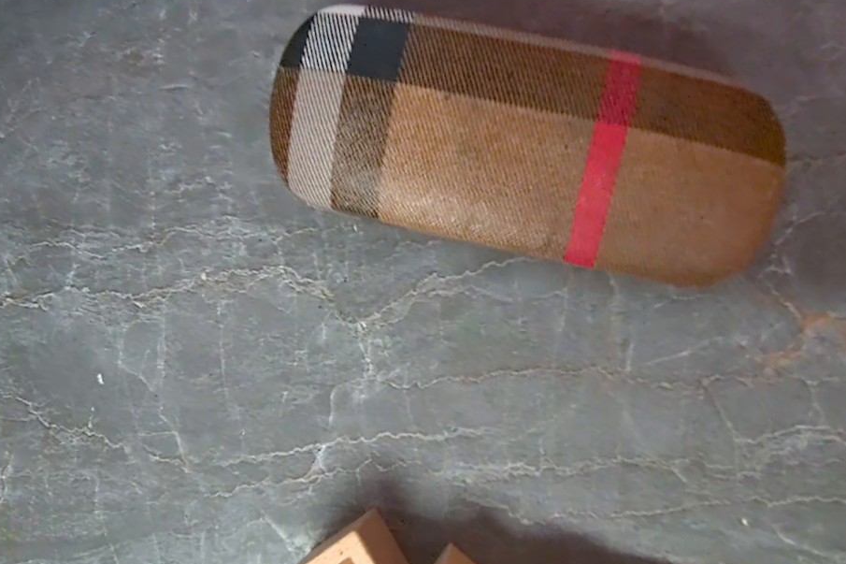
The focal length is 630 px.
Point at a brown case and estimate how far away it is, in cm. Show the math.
Pixel: (509, 140)
Edge pixels: (272, 95), (779, 194)
Size in the image = √((779 - 272)² + (194 - 95)²) = 517 px
True size ≈ 15.8 cm
Depth = focal length · true size / size in the image = 630 · 15.8 / 517 = 19.3 cm
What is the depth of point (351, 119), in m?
0.195
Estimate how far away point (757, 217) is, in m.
0.185
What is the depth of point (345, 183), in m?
0.201
